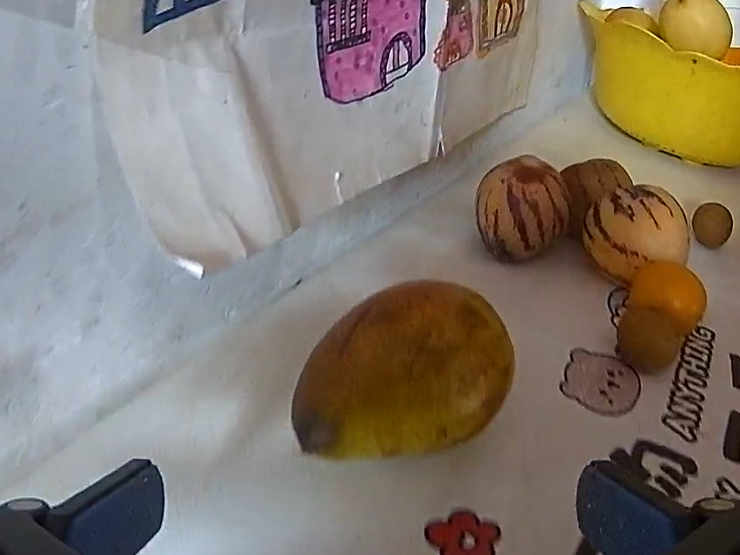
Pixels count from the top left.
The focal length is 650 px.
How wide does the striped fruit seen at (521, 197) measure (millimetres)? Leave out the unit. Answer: 47
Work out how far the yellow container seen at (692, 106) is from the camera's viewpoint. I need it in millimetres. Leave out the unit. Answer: 426
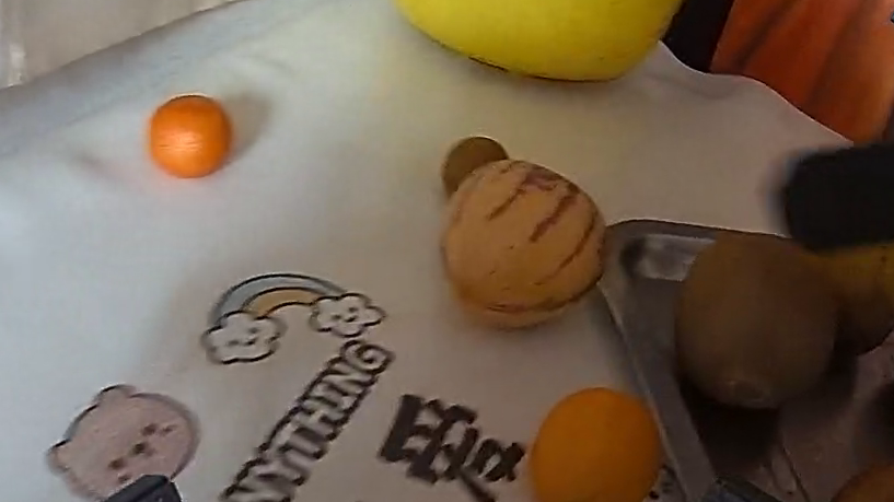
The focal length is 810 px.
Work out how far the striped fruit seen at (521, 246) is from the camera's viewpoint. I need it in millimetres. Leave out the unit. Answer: 236
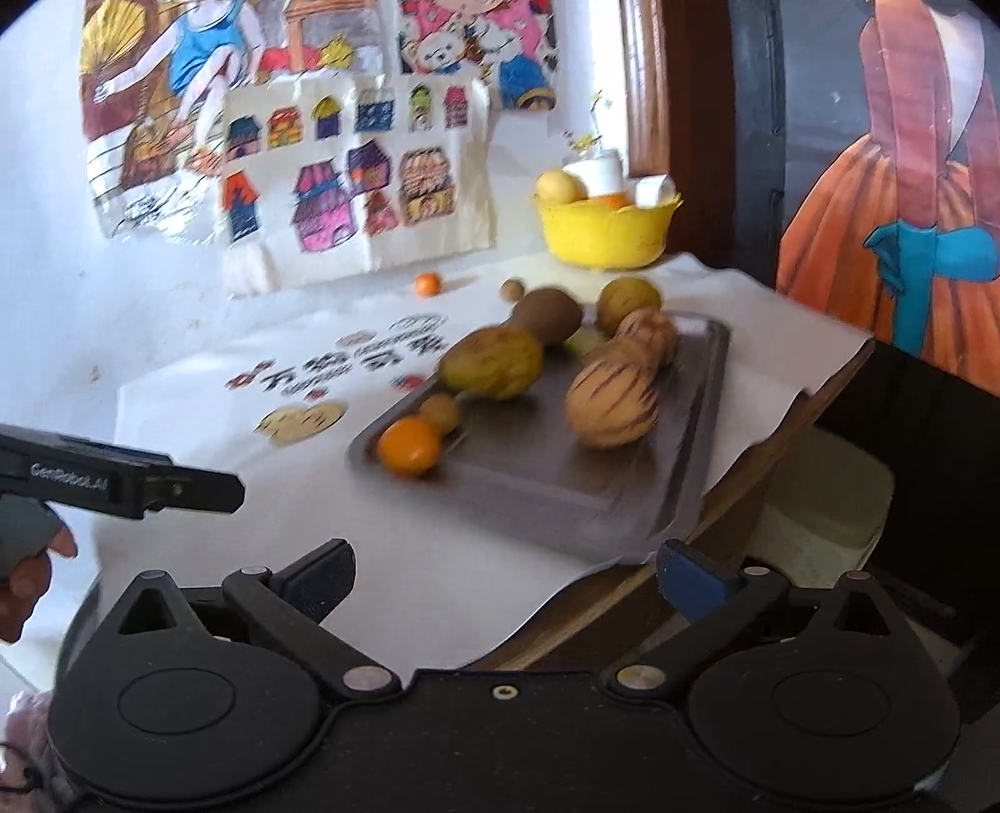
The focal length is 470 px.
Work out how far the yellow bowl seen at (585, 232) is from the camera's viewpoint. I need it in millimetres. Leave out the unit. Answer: 540
